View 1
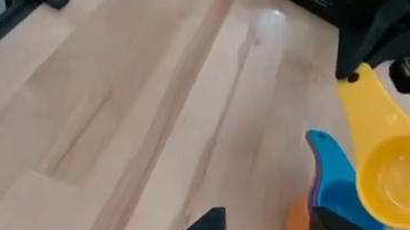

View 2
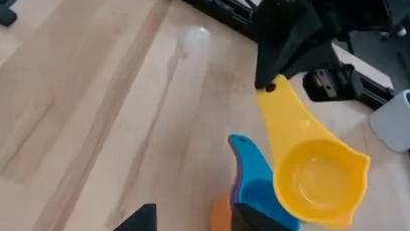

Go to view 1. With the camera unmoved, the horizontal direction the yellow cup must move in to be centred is left.
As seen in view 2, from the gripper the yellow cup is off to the right.
